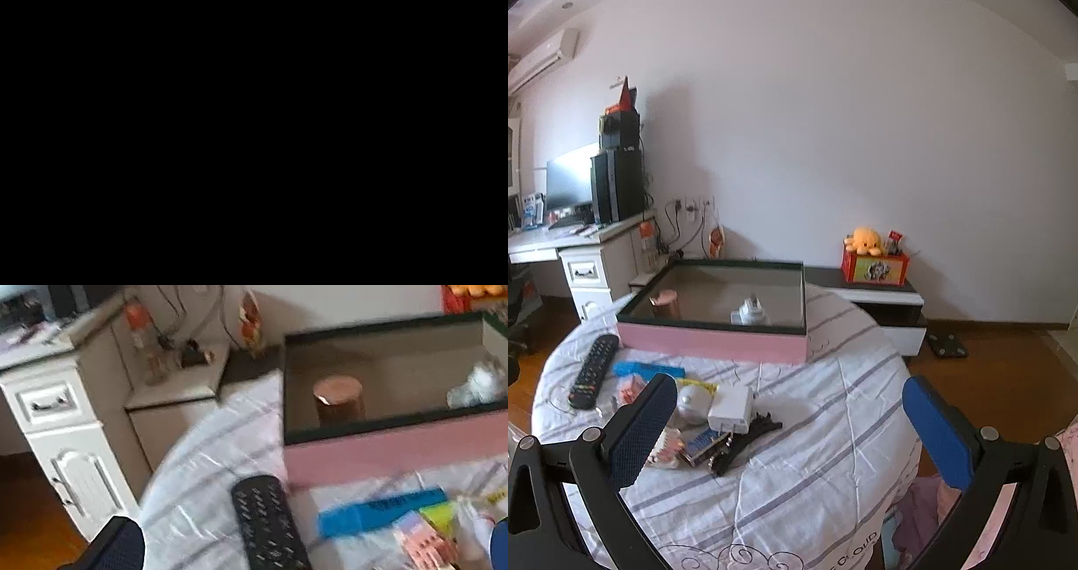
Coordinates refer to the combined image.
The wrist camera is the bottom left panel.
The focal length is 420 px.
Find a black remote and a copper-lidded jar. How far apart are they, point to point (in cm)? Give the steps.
Black remote: pixel (280, 550), depth ≈ 28.2 cm
Copper-lidded jar: pixel (339, 400), depth ≈ 37.4 cm
Gap in the image plane ≈ 11.5 cm
Depth gap = 37.4 − 28.2 = 9.2 cm
Straight-line distance = √(gap in the image plane² + depth gap²) = √(11.5² + 9.2²) = 14.7 cm
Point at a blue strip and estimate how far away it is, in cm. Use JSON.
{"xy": [382, 513], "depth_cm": 30.1}
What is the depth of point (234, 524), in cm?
32.2
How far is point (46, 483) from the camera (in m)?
1.567
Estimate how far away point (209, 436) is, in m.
0.445
